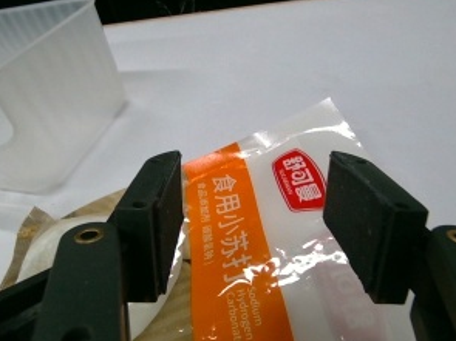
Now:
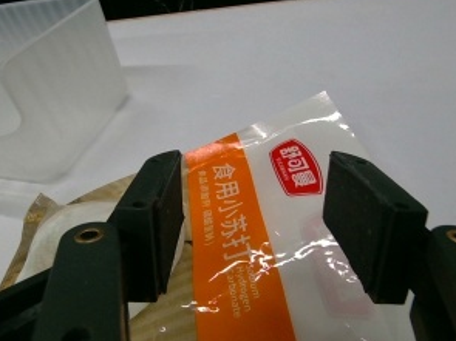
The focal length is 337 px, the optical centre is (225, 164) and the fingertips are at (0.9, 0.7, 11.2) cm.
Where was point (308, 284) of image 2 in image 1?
[314, 308]
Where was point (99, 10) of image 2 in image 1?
[95, 14]
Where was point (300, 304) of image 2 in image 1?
[306, 331]
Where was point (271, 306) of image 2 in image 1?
[274, 333]
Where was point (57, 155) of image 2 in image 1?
[53, 165]
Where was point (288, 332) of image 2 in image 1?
out of view
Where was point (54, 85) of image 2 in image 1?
[49, 93]
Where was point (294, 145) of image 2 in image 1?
[298, 156]
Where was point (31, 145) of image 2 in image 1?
[25, 157]
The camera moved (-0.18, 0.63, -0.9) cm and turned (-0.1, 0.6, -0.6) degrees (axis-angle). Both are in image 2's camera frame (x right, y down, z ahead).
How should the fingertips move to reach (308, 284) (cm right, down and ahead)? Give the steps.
Match in image 1: (314, 308)
Lens distortion: small
Corrected for the turn = (314, 308) rotated by (0.1, -0.6, 0.6) degrees = (309, 308)
Disparity in y = 308 - 284 = 24 px
Pixels from centre = 308 - 164 = 144 px
Depth = (focal length × move down - pixels from centre × move ahead) / disparity = (337 × 0.63 - 144 × (-0.9)) / 24 = (212.31 - (-129.6)) / 24 = 341.91 / 24 = 14.2 cm
Right of the camera = (x - centre x) × depth / focal length = (308 - 225) × 14.2 / 337 = 3.5 cm
Down from the camera = (y - centre y) × depth / focal length = (284 - 164) × 14.2 / 337 = 5.1 cm
Offset = (right, down, depth) - fingertips = (3.5, 5.1, 14.2) - (0.9, 0.7, 11.2) = (2.6, 4.4, 3.0) cm
Is that point where the fingertips would close? no
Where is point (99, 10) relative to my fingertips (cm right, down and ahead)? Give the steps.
Match in image 1: (95, 14)
Lens distortion: small
Corrected for the turn = (95, 14) rotated by (0.1, -0.6, 0.6) degrees = (92, 11)
Disparity in x = 92 - 99 = -7 px, too small to triangulate
Estimated depth ≈ 26.9 cm
Right of the camera ≈ -10.1 cm
Down from the camera ≈ -12.5 cm
Offset = (right, down, depth) - fingertips = (-10.1, -12.5, 26.9) - (0.9, 0.7, 11.2) = (-11.0, -13.2, 15.7) cm
Is that point where the fingertips would close? no
